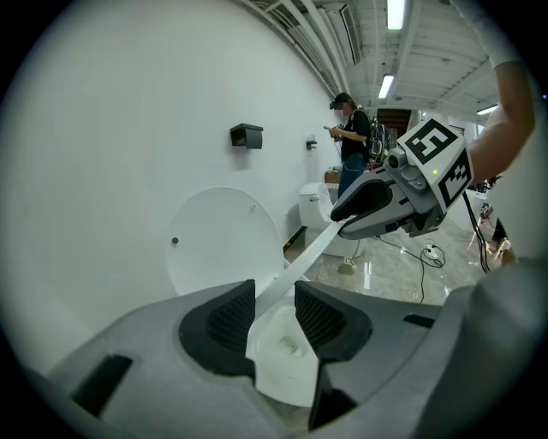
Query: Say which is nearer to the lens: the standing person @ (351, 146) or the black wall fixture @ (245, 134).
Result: The black wall fixture.
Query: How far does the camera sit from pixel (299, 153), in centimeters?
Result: Roughly 133.6 cm.
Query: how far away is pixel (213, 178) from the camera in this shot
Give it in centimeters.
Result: Roughly 61.9 cm.
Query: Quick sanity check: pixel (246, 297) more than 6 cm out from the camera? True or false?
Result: True.
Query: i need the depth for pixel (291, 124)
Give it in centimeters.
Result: Roughly 113.8 cm.
